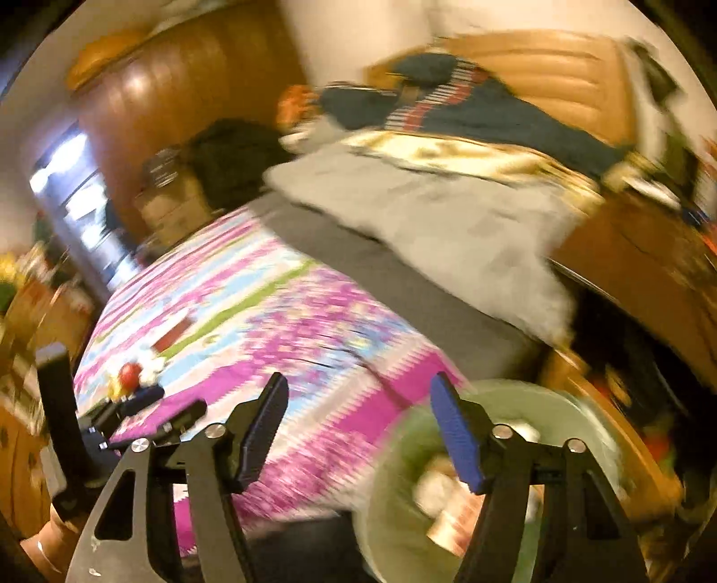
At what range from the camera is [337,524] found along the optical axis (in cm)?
25.0

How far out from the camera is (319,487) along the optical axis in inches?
10.62

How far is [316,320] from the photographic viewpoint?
48.7 centimetres

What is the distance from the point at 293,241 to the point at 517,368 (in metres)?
0.665

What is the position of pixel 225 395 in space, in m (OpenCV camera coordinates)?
(-0.219, 0.149, 0.402)

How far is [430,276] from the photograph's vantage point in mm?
467

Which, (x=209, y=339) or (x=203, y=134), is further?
(x=203, y=134)

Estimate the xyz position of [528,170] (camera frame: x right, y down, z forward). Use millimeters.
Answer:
(372, -295, 468)

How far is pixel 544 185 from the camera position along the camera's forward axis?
44.1 cm

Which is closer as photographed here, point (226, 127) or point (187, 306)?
point (187, 306)

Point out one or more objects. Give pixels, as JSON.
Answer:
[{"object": "brown wooden desk", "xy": [627, 259]}]

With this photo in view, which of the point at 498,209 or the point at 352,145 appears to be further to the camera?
the point at 352,145

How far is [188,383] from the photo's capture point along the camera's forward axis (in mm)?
443

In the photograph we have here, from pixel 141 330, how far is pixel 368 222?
75.7 cm

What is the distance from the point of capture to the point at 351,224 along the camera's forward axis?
0.654m

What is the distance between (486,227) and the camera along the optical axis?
385 mm

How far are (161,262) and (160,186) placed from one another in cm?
61.8

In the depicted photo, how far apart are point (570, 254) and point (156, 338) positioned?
0.859m
